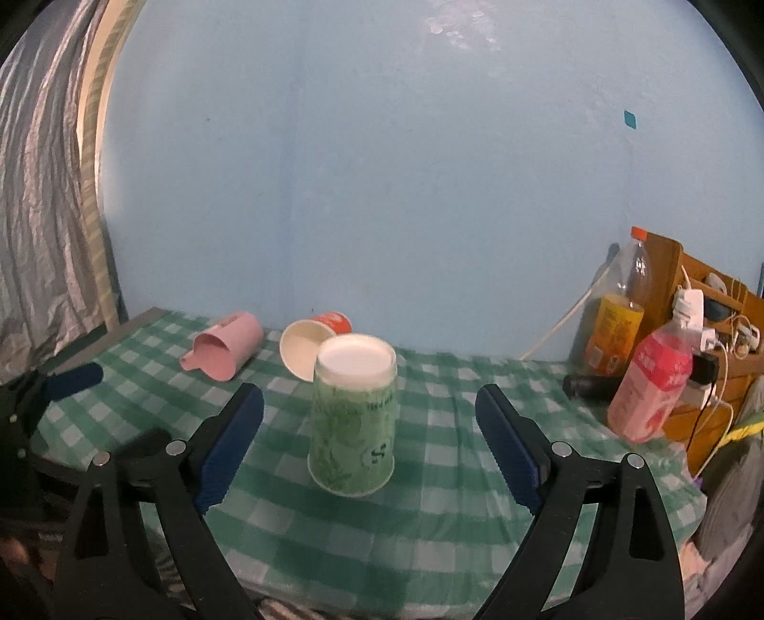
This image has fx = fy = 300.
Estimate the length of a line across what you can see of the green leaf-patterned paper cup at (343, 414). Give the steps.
Real size ≈ 6.7 cm
Endpoints: (309, 412), (397, 418)
Size in the image = sqrt((397 - 309)^2 + (418 - 412)^2) = 88 px
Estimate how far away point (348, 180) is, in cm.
40.2
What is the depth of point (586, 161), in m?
0.327
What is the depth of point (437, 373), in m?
0.421
